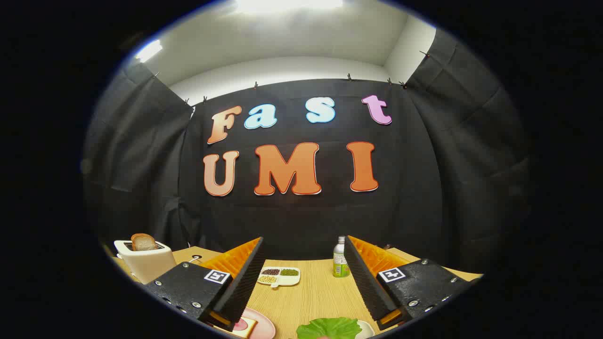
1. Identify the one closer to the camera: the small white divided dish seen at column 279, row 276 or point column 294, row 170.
The small white divided dish seen at column 279, row 276.
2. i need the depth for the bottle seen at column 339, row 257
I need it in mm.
Roughly 422 millimeters.
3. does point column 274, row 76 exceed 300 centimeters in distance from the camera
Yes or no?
No.
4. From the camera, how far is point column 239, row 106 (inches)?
Roughly 42.7 inches.
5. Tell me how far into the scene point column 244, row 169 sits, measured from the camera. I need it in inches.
Roughly 34.7 inches.
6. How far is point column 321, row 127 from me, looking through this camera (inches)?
Roughly 36.7 inches.
